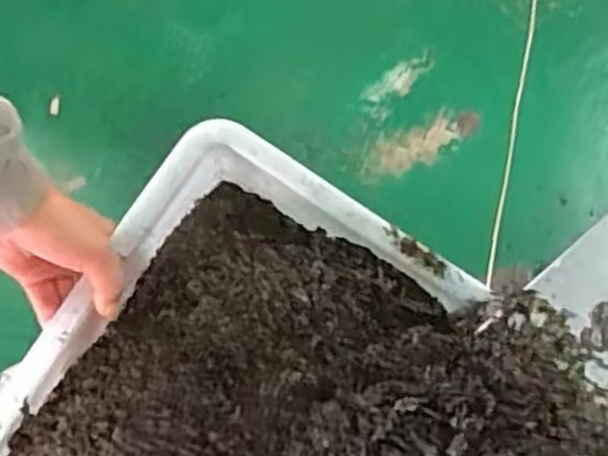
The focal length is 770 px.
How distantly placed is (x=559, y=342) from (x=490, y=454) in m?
0.070

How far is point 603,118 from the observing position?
1113 mm

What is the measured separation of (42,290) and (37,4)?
82.5 centimetres

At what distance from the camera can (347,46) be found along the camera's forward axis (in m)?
1.160

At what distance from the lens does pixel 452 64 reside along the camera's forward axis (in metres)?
1.148

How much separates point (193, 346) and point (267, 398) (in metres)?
0.056

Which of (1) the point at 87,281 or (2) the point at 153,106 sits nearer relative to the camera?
(1) the point at 87,281

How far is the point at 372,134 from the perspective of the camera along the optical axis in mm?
1121

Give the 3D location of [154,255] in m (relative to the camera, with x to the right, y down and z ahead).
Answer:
(-0.100, 0.016, 0.522)

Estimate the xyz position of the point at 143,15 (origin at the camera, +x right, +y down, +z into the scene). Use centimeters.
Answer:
(-25.5, -33.9, 118.2)

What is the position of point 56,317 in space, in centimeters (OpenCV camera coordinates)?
(-14.8, 5.2, 47.6)

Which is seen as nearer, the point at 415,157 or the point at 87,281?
the point at 87,281

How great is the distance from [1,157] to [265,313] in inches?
6.77

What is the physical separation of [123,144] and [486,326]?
0.830 meters

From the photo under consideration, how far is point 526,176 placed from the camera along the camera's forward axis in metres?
1.102

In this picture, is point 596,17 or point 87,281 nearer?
point 87,281

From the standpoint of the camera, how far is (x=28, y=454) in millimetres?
470

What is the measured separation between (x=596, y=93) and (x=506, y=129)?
16.3 centimetres

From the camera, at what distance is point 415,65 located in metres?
1.140

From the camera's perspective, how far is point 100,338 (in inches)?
19.91

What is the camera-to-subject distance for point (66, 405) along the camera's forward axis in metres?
0.476
